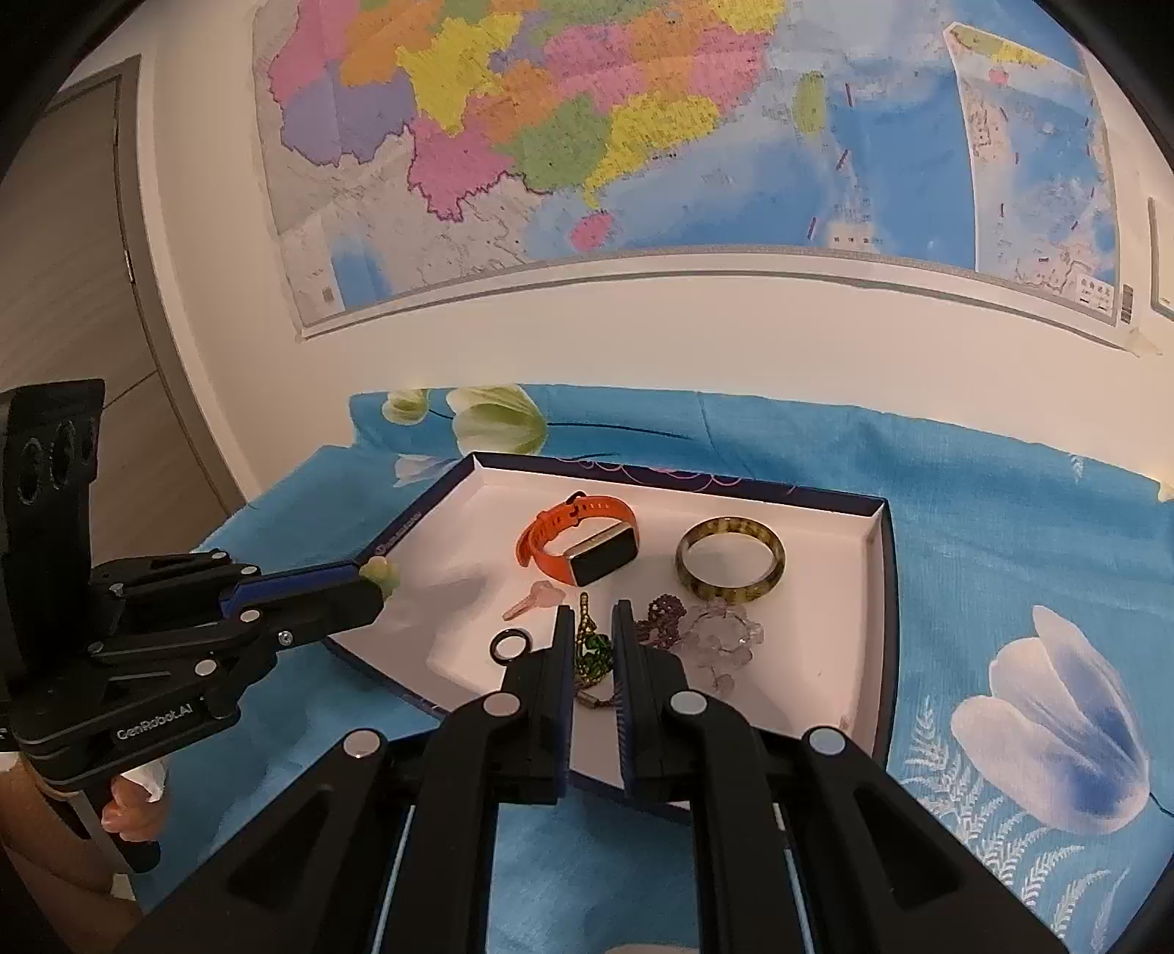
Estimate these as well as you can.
1. How far into the scene is the orange watch, counting from the camera? Tell me briefly.
24.8 centimeters.
2. Find the real distance, not the image one, between the pale pink key-shaped charm at (544, 594) and the orange watch at (613, 548). Answer in a sentence.
It's about 4.7 centimeters.
3. Confirm or deny: the orange watch is wider than 2.9 centimeters. True or false?
True.
4. How far is the pale pink key-shaped charm from me, looking through this camera? Tell me briefly.
24.8 centimeters, roughly.
